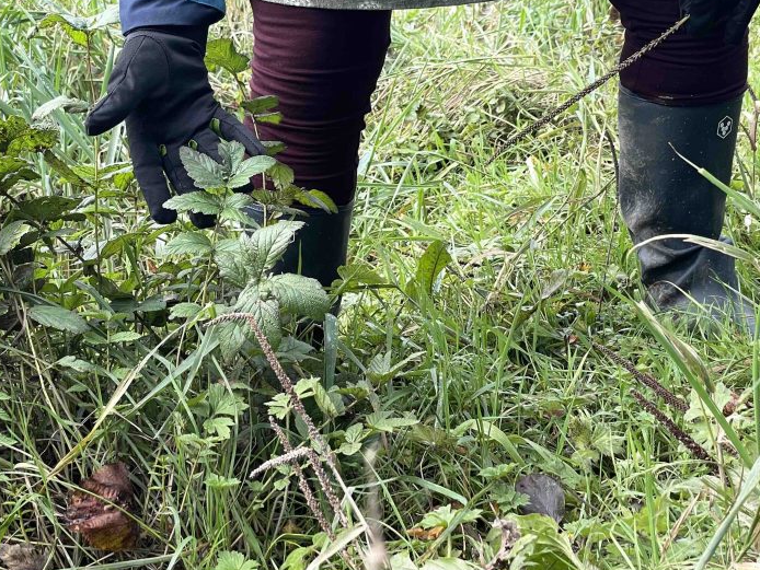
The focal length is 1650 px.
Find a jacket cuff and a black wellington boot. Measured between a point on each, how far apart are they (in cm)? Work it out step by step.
Jacket cuff: pixel (170, 1), depth: about 171.0 cm
Black wellington boot: pixel (682, 207), depth: about 209.2 cm
Gap in the image plane: about 65.0 cm
Depth gap = 209.2 - 171.0 = 38.2 cm
Total distance = sqrt(gap in the image plane^2 + depth gap^2) = sqrt(65.0^2 + 38.2^2) = 75.4 cm
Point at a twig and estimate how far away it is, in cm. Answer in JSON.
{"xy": [589, 86], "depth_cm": 175.3}
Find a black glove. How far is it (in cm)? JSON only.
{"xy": [165, 111], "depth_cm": 173.5}
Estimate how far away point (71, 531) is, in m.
1.64
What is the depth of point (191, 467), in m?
1.65
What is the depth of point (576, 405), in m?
1.85
